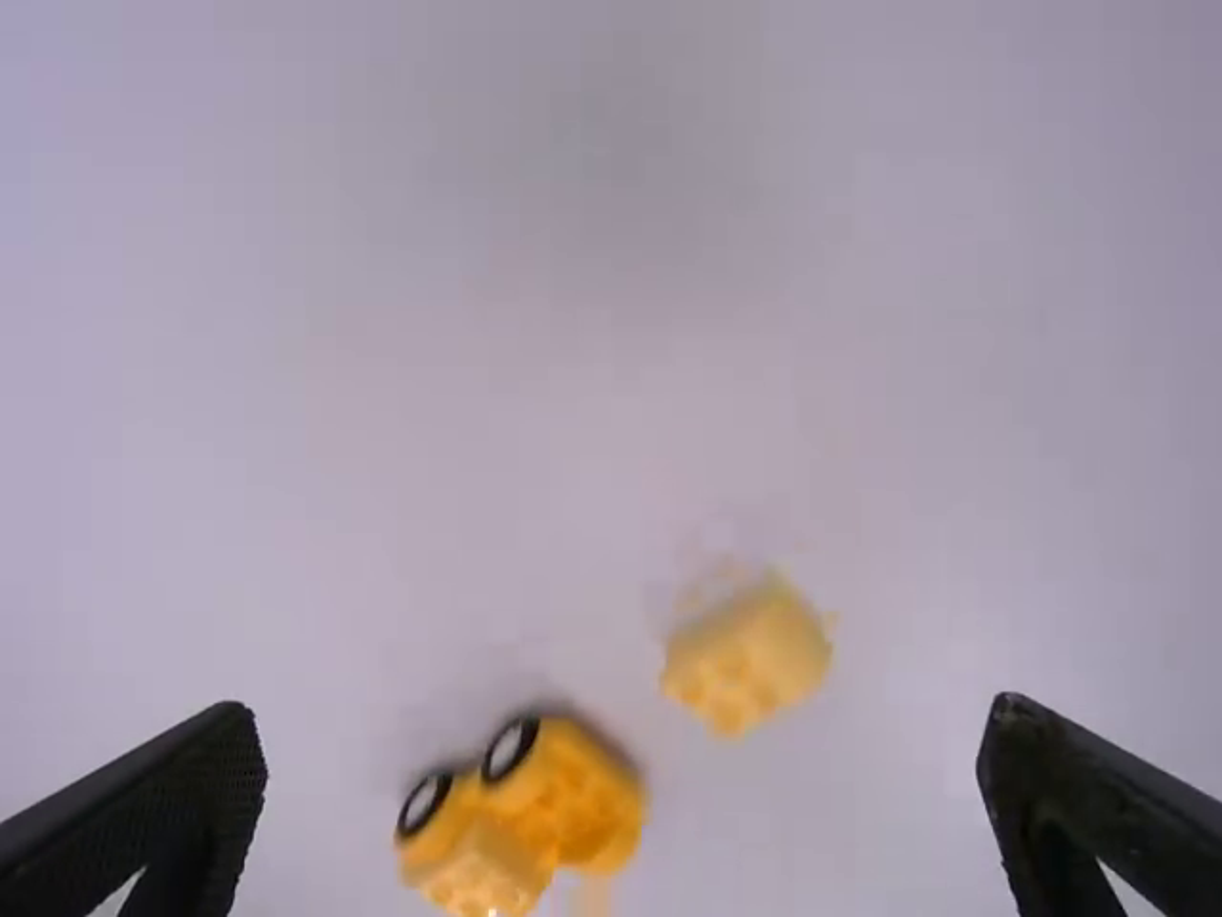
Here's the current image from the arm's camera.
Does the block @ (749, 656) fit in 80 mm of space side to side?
Yes.

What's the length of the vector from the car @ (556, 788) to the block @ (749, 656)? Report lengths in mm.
My estimate is 88 mm.

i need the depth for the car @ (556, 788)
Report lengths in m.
Depth: 0.265 m.

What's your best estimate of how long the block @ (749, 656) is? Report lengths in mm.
I'd guess 54 mm.

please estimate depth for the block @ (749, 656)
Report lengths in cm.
Somewhere near 23.6 cm.

